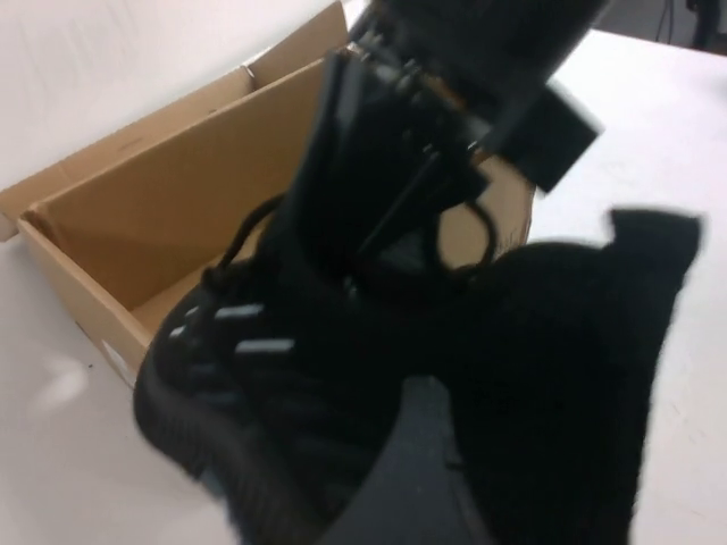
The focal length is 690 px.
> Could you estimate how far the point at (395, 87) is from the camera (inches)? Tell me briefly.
In this image, the depth of the point at (395, 87) is roughly 7.5 in.
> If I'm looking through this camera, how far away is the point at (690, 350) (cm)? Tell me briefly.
Seen from the camera, the point at (690, 350) lies at a depth of 49.0 cm.
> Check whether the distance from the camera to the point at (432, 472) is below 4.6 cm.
Nope
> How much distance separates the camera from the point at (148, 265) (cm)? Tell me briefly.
Measured from the camera, the point at (148, 265) is 57.1 cm away.
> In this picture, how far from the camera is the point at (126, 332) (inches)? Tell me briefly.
The camera sees the point at (126, 332) at a depth of 15.8 in.
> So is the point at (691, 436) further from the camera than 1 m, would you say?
Nope
